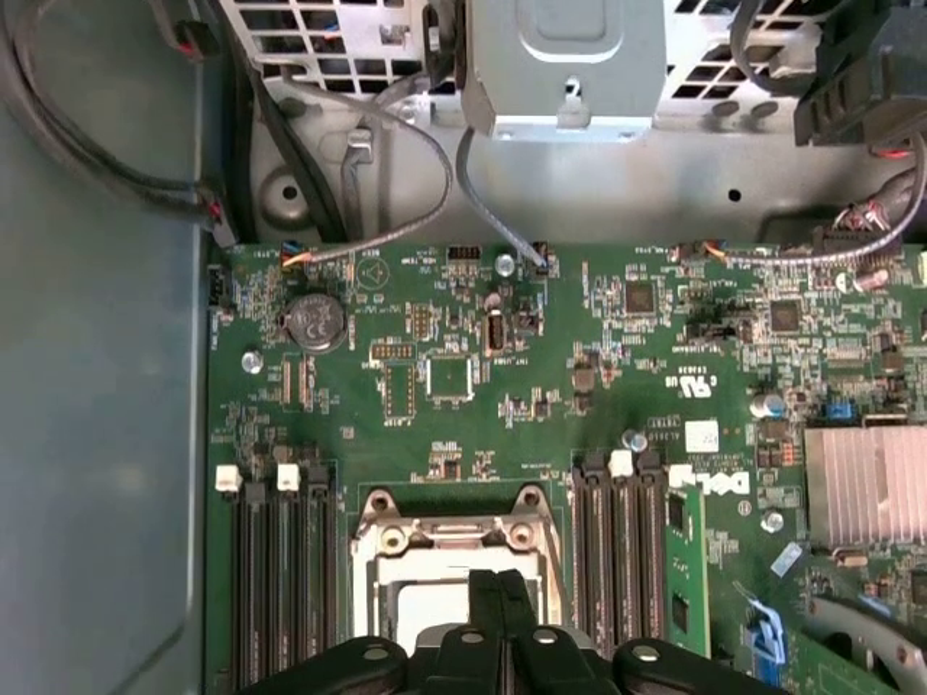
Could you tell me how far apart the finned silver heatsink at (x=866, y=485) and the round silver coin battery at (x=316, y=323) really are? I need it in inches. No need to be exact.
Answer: ~8in
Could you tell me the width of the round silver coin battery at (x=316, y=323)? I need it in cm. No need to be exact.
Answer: ~2cm
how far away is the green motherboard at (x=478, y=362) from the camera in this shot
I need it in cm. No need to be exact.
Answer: ~22cm
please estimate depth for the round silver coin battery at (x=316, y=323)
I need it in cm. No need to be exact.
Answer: ~21cm
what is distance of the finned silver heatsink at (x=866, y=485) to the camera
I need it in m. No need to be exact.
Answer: ~0.21m
